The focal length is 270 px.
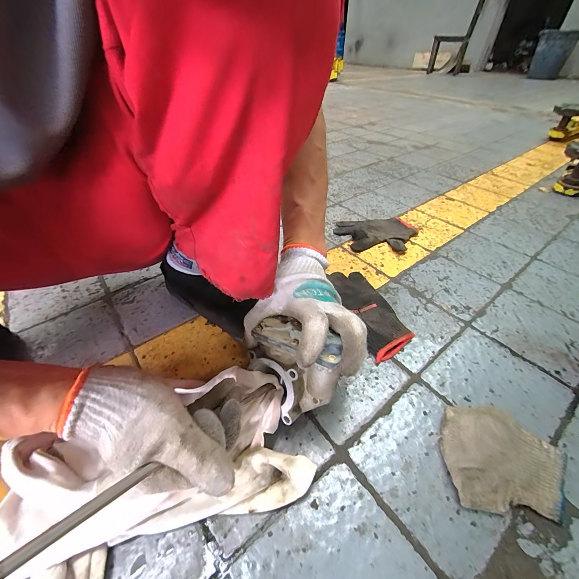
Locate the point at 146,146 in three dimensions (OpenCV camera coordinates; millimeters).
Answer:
(-107, -107, 205)

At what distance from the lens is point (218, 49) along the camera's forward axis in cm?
14.9

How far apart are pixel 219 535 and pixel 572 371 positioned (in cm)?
52.4

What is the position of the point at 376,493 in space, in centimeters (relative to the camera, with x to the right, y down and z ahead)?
(9.4, 22.0, 29.6)

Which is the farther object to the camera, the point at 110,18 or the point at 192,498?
the point at 192,498

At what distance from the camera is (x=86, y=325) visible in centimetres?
46.5

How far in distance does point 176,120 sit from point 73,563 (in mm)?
383

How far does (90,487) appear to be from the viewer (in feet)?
0.832

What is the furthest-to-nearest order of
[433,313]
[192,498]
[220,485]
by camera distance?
1. [433,313]
2. [192,498]
3. [220,485]

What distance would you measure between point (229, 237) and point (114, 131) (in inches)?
4.68

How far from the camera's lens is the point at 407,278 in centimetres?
56.0

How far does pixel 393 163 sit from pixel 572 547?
1072 mm

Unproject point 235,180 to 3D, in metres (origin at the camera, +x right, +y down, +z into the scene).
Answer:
(-0.047, -0.096, 0.241)

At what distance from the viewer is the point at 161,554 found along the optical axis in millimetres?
261

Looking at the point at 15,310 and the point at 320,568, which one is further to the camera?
the point at 15,310

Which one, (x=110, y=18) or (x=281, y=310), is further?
(x=281, y=310)

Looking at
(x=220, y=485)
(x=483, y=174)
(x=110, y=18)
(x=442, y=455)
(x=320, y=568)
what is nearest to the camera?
(x=110, y=18)

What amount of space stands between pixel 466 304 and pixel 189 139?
52.1 centimetres

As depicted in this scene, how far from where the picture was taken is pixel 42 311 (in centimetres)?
49.1

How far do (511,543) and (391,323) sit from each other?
0.276 metres

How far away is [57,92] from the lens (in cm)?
16.5

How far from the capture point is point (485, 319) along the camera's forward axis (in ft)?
1.576

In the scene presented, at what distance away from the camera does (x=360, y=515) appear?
28.2cm
